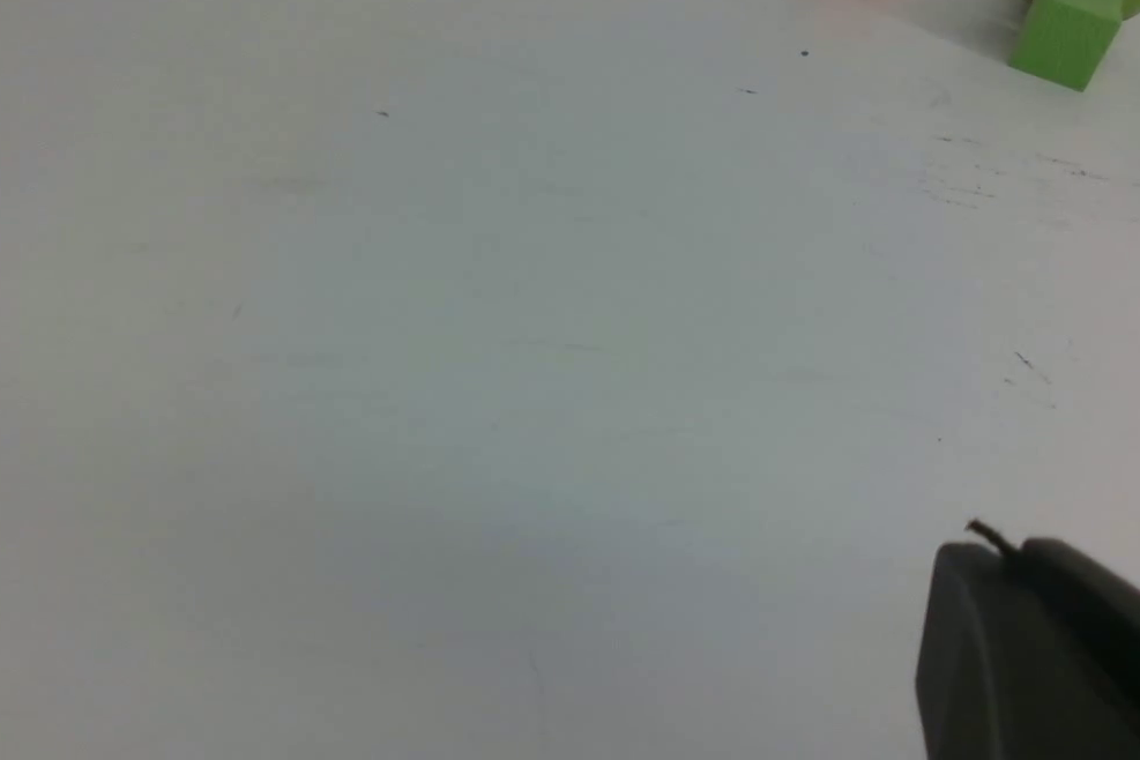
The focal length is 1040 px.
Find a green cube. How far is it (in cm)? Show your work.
Location: (1067, 30)
Opposite edges: (1025, 15), (1109, 46)
Apparent span = √((1109 - 1025)² + (46 - 15)²) = 90 px
Physical span ≈ 3.9 cm
Depth = focal length × physical span / apparent span = 1040 × 3.9 / 90 = 45.1 cm
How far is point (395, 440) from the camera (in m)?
0.252
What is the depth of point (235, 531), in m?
0.226
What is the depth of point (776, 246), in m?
0.341
